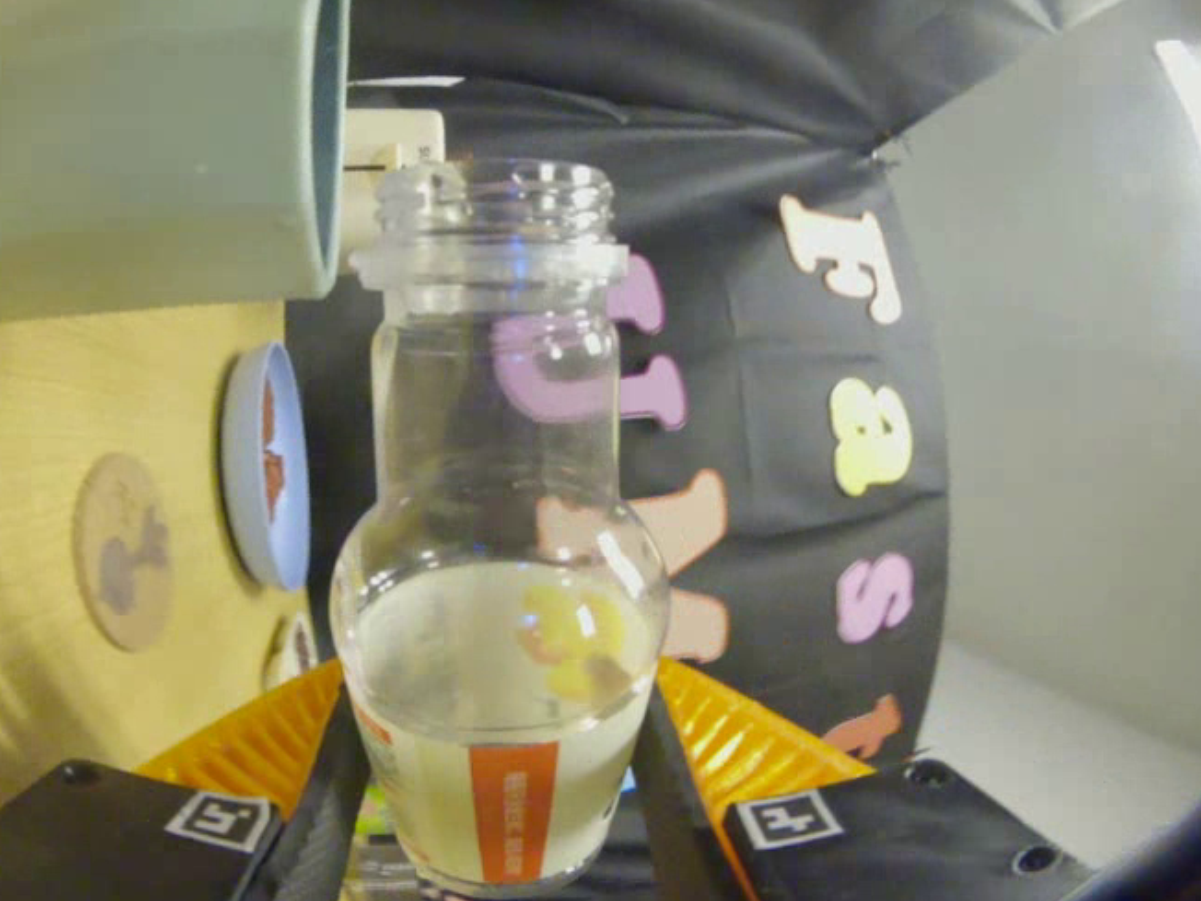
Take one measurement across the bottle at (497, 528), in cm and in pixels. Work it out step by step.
True size ≈ 4.8 cm
Endpoints: (356, 528), (643, 528)
Size in pixels = 643 − 356 = 287 px
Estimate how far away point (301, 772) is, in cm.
8.4
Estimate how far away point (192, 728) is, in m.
0.202
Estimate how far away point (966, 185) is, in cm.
118.9
